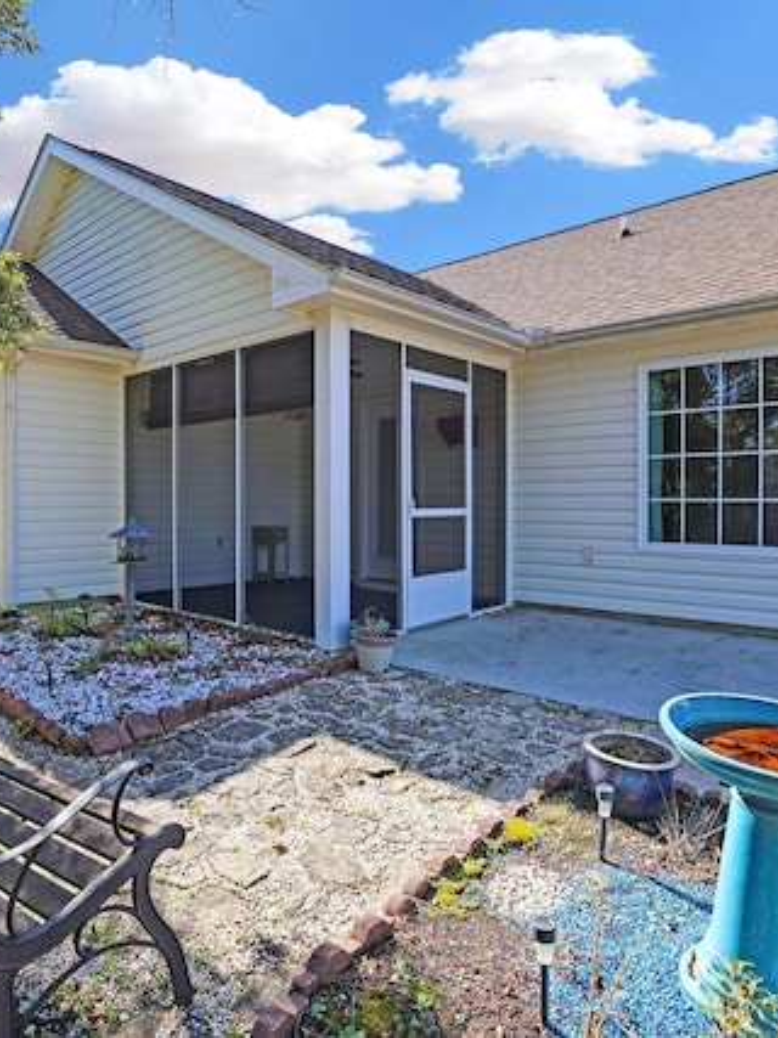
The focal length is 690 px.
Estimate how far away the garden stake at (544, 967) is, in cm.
178.0
